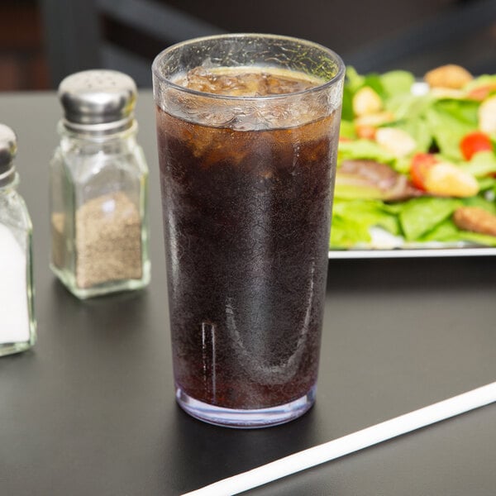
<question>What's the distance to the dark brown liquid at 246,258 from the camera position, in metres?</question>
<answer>I'd say 0.606 m.</answer>
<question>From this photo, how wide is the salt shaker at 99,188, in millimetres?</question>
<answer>Approximately 48 mm.</answer>
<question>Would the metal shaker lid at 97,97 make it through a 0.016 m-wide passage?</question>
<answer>no</answer>
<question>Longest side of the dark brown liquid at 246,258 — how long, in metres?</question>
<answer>Probably 0.114 m.</answer>
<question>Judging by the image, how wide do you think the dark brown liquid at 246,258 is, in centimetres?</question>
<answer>My estimate is 6.6 cm.</answer>
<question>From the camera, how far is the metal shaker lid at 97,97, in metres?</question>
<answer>The camera is 0.708 m from the metal shaker lid at 97,97.</answer>
